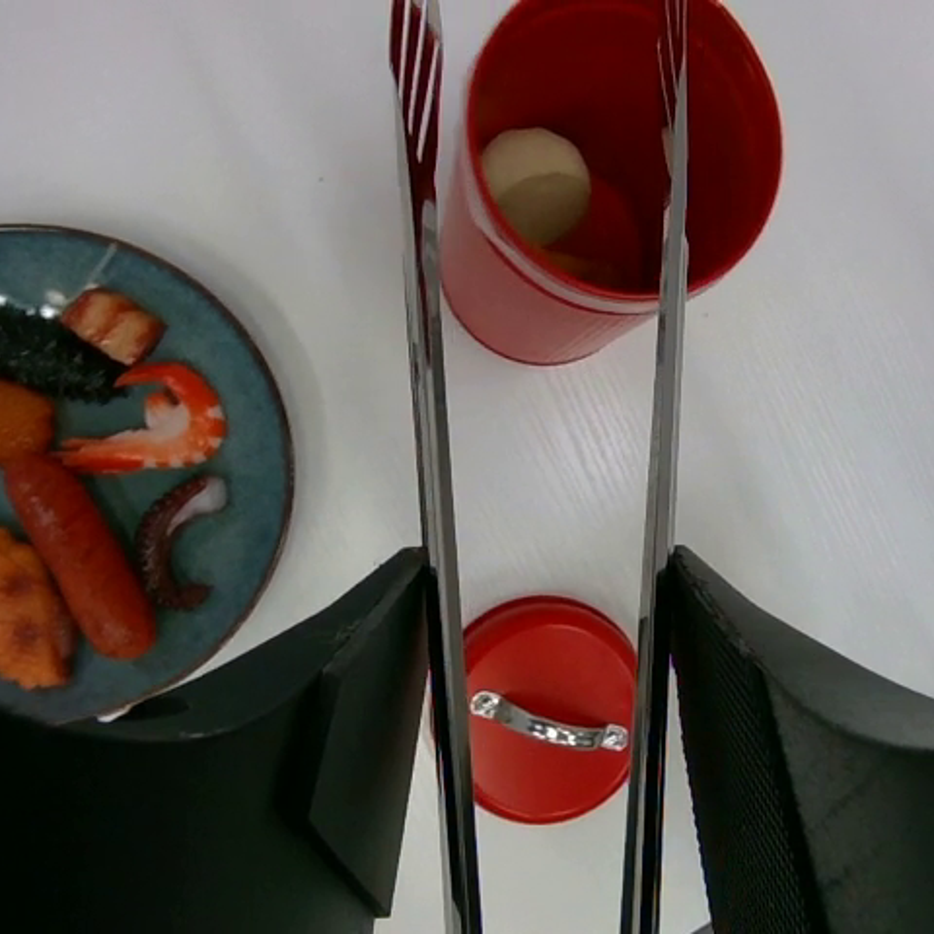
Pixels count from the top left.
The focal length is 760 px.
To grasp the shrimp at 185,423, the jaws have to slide left.
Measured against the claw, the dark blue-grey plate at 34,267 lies left.
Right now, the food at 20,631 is 28 centimetres from the gripper tips.
